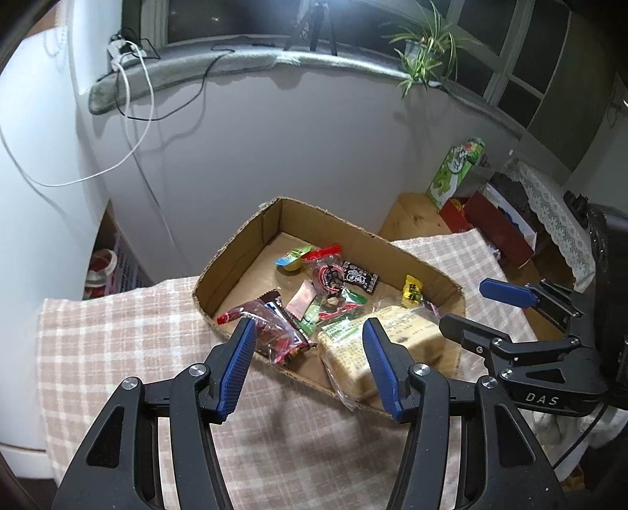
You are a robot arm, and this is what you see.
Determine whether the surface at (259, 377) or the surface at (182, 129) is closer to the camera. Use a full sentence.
In the depth comparison of the surface at (259, 377) and the surface at (182, 129), the closer one is the surface at (259, 377).

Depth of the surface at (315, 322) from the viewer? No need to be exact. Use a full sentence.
The surface at (315, 322) lies at roughly 26 cm from the camera.

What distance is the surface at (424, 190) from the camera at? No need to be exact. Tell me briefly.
The depth of the surface at (424, 190) is 86 cm.

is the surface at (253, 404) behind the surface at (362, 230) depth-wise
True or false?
False.

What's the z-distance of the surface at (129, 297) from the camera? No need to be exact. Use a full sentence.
The surface at (129, 297) lies at roughly 23 cm from the camera.

